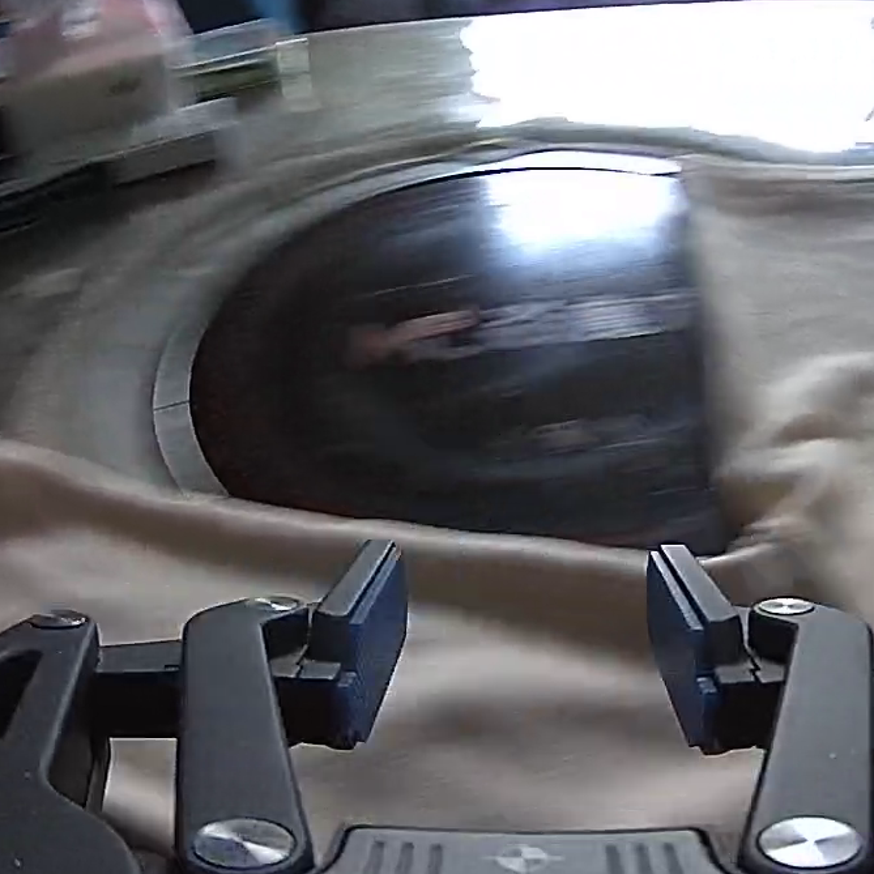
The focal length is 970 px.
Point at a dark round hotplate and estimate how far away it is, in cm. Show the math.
Location: (473, 345)
Endpoints: (209, 322), (700, 355)
Span in the image = sqrt((700 - 209)^2 + (355 - 322)^2) = 492 px
Real span ≈ 15.5 cm
Depth = focal length * real span / span in the image = 970 * 15.5 / 492 = 30.6 cm
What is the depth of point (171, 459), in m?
0.25
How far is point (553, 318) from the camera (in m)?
0.30
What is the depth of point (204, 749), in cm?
7.7
